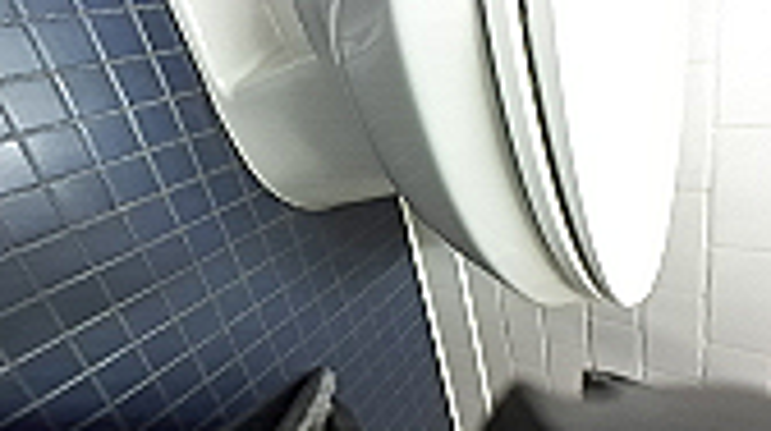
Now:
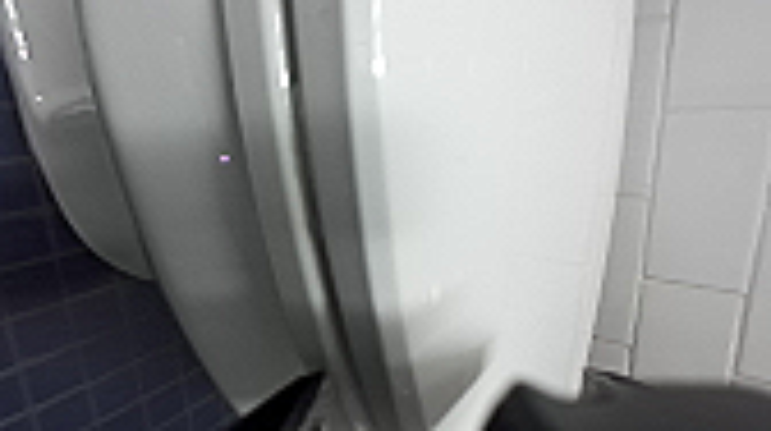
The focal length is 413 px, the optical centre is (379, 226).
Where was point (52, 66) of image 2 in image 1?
[226, 55]
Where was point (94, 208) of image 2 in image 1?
[275, 155]
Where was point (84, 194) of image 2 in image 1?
[268, 146]
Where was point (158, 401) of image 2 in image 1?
[326, 299]
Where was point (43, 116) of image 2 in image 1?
[227, 94]
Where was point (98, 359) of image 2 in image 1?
[286, 270]
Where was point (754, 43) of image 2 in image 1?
out of view
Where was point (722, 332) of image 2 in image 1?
out of view
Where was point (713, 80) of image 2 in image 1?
out of view
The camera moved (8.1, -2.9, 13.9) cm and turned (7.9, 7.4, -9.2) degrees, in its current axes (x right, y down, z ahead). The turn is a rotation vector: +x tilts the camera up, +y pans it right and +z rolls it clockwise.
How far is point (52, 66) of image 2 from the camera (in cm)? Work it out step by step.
Same point in image 1: (226, 55)
Lens distortion: small
With the camera's turn undone = (226, 55) rotated by (-7.9, -7.4, 9.2) degrees = (198, 85)
Shift in x = 198 - 52 = 146 px
Pixels from centre = 198 - 379 = -181 px
Depth = (focal length * move right - pixels from centre * move ahead) / shift = (413 * 8.1 - (-181) * 13.9) / 146 = (3345.3 - (-2515.9)) / 146 = 5861.2 / 146 = 40.1 cm
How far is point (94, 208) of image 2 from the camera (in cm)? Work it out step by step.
Same point in image 1: (275, 155)
Lens distortion: small
With the camera's turn undone = (275, 155) rotated by (-7.9, -7.4, 9.2) degrees = (227, 190)
Shift in x = 227 - 94 = 133 px
Pixels from centre = 227 - 379 = -152 px
Depth = (focal length * move right - pixels from centre * move ahead) / shift = (413 * 8.1 - (-152) * 13.9) / 133 = (3345.3 - (-2112.8)) / 133 = 5458.1 / 133 = 41.0 cm
